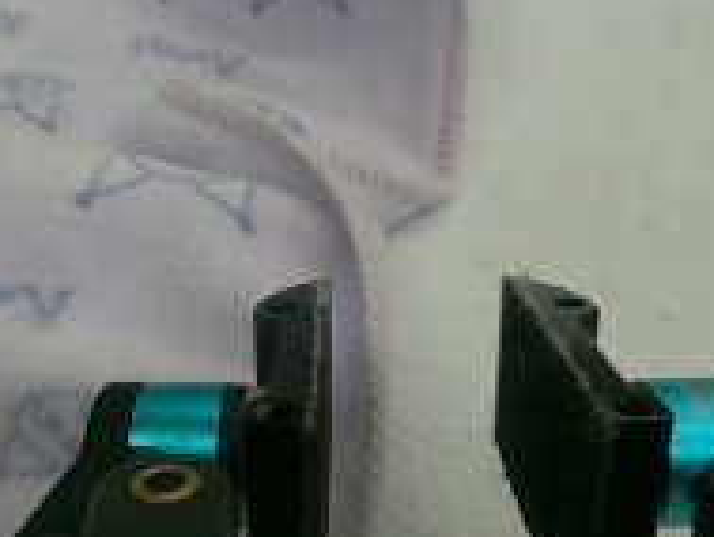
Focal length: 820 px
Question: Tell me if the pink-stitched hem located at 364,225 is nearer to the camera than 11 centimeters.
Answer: No.

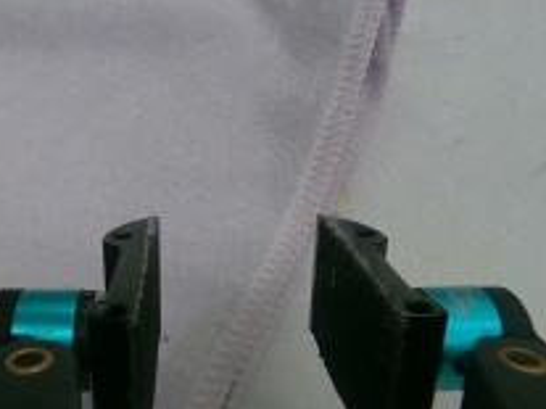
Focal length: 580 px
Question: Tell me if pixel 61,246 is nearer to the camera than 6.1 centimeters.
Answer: No.

